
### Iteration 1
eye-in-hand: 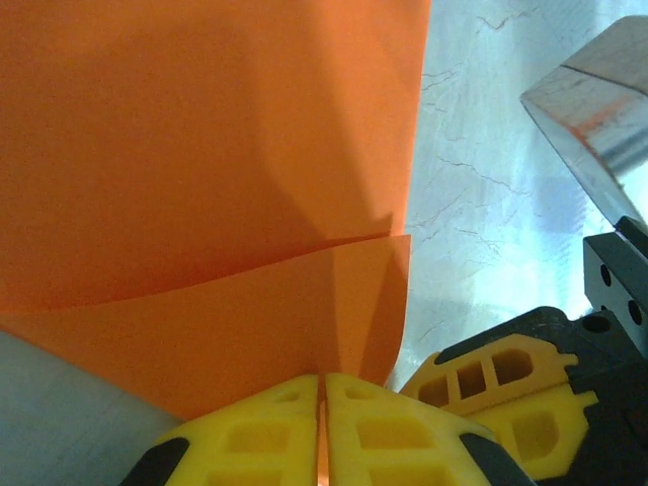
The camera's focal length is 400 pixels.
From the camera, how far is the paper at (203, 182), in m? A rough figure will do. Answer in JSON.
{"value_m": 0.07}

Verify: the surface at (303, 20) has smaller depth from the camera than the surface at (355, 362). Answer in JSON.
{"value": true}

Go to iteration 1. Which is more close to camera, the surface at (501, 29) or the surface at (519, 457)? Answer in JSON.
{"value": "surface at (519, 457)"}

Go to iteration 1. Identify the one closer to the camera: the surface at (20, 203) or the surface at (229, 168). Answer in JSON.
{"value": "surface at (20, 203)"}


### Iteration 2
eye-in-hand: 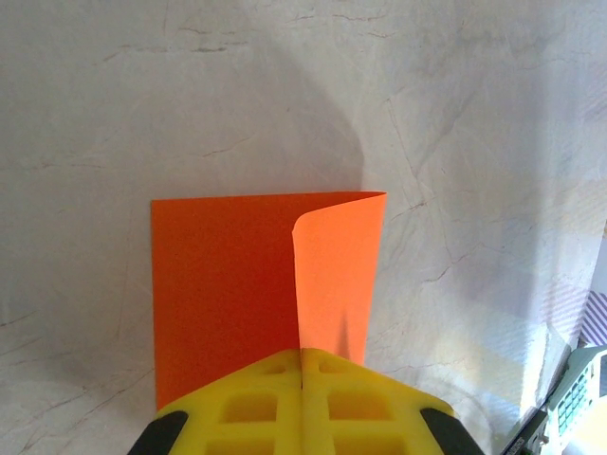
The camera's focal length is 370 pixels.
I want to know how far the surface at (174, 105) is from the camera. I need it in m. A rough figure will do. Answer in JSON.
{"value_m": 0.10}

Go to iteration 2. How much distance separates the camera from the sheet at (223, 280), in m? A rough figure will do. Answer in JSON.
{"value_m": 0.12}

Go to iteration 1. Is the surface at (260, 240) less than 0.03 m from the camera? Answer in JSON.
{"value": false}

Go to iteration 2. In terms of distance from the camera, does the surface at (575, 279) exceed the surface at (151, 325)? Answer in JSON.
{"value": true}

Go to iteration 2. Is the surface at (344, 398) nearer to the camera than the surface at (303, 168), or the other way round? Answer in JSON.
{"value": "surface at (344, 398)"}

